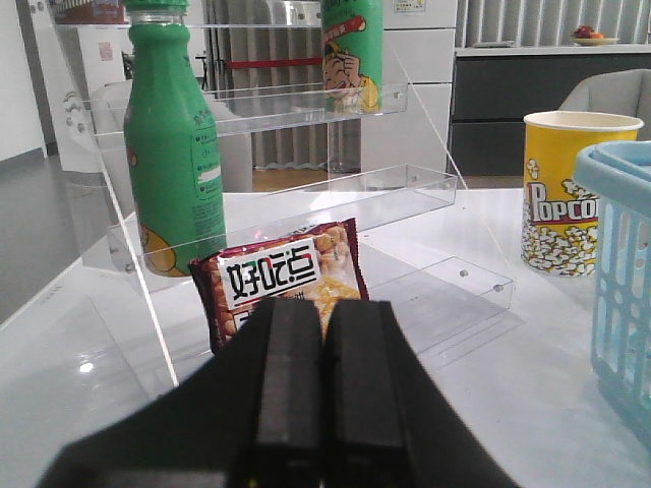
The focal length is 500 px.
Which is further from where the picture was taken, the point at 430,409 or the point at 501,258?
the point at 501,258

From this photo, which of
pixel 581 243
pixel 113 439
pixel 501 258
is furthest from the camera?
pixel 501 258

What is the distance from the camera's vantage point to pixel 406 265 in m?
0.627

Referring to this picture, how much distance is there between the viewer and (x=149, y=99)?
0.344 meters

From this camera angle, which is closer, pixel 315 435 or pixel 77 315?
pixel 315 435

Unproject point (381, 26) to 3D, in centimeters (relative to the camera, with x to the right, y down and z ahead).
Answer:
(5.8, -20.3, 52.4)

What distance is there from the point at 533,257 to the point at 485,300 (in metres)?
0.109

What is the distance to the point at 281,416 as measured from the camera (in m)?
0.075

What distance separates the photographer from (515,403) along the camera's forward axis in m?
0.388

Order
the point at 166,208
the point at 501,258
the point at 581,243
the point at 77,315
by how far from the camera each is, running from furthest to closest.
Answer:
1. the point at 501,258
2. the point at 581,243
3. the point at 77,315
4. the point at 166,208

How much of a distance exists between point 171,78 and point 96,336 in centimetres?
28.4

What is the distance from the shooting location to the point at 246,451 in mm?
68

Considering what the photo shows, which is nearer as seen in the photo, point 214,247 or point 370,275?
point 214,247

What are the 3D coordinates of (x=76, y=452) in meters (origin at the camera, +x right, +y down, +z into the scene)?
(-0.030, 0.028, 0.060)

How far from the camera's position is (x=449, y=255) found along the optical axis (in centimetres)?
65.4

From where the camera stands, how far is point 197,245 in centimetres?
37.2

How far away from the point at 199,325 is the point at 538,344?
326 millimetres

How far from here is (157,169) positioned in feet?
1.159

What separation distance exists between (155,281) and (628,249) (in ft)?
1.085

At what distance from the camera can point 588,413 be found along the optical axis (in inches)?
14.85

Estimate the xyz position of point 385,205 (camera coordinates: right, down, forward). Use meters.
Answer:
(0.057, -0.015, 0.488)

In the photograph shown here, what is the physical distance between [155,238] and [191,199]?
0.041m

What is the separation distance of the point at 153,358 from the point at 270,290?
0.165m
